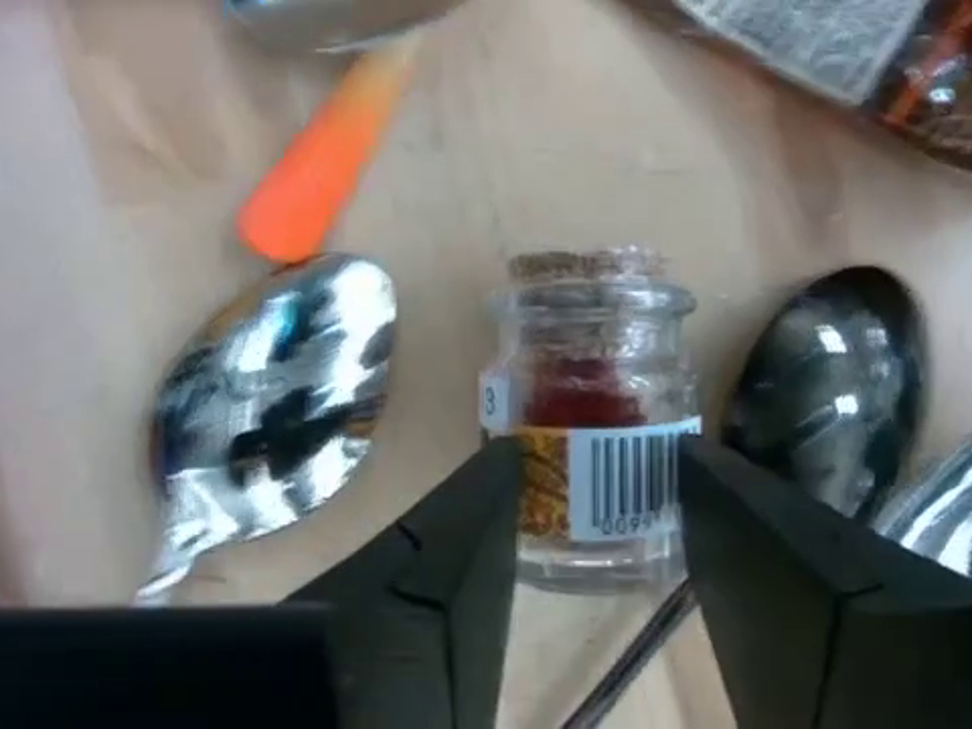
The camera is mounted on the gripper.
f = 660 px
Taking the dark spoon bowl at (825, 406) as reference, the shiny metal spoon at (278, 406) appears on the left side in the photo.
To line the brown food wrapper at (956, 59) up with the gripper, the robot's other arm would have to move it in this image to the left.
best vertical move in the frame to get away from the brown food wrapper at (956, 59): down
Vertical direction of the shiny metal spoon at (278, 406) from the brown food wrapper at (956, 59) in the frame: down
